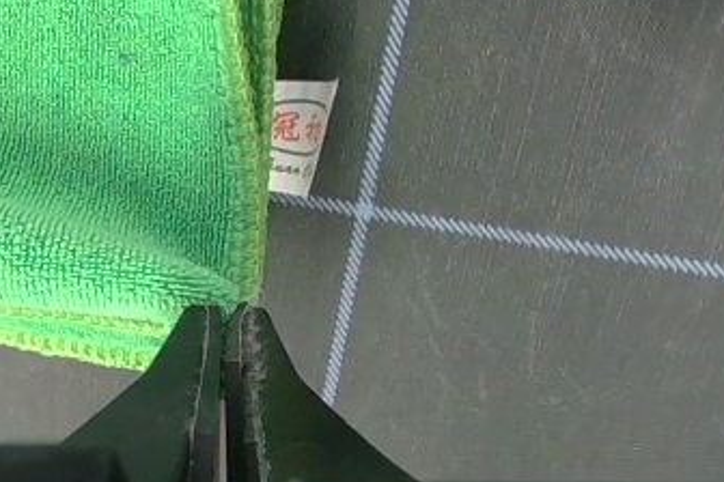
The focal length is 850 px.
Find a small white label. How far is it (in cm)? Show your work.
Pixel: (300, 136)
Edges: (297, 197), (306, 81)
Size in the image = √((306 − 297)² + (197 − 81)²) = 116 px
Actual size ≈ 2.5 cm
Depth = focal length × actual size / size in the image = 850 × 2.5 / 116 = 18.3 cm
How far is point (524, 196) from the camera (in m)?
0.178
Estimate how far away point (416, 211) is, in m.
0.183
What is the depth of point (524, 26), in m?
0.166
